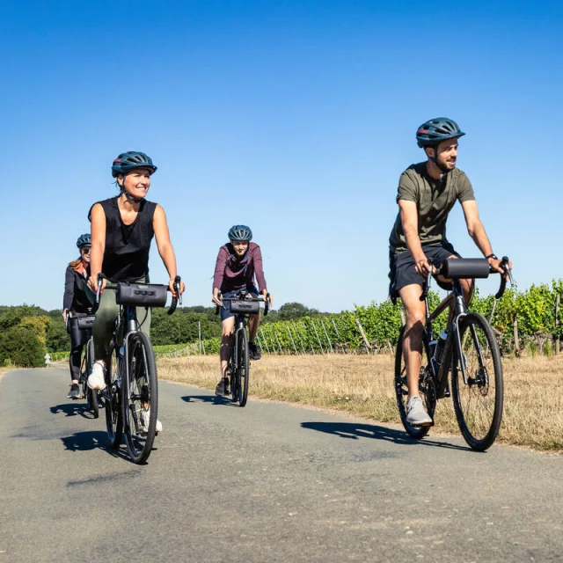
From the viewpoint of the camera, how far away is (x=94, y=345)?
5.24m

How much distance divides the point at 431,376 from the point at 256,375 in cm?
940

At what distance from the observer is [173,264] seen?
16.8 ft

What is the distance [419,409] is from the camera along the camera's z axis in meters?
4.71

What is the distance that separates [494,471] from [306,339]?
173 feet

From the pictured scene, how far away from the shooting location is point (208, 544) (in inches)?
101

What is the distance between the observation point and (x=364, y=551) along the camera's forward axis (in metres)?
2.38

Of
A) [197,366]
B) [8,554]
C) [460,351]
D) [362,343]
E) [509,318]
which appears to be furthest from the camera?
[362,343]

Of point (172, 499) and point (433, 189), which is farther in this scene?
point (433, 189)

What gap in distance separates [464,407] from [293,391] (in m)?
4.91

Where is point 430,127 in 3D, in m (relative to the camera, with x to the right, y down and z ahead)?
(1.09, -1.13, 4.88)

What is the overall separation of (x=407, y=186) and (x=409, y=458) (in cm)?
199

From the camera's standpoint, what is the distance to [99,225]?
4949mm

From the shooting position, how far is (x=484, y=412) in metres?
4.32

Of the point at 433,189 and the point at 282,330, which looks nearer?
the point at 433,189

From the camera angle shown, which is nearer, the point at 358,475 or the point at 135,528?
the point at 135,528

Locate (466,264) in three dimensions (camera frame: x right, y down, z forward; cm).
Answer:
(124, -12, 446)

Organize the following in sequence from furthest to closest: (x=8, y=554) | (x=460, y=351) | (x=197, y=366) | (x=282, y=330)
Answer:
(x=282, y=330) > (x=197, y=366) > (x=460, y=351) > (x=8, y=554)

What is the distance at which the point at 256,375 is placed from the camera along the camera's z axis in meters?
14.1

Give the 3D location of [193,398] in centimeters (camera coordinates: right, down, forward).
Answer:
(-127, 170, 962)

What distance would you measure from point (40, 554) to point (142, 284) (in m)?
2.38

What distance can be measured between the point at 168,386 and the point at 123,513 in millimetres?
9564

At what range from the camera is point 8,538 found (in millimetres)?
2785
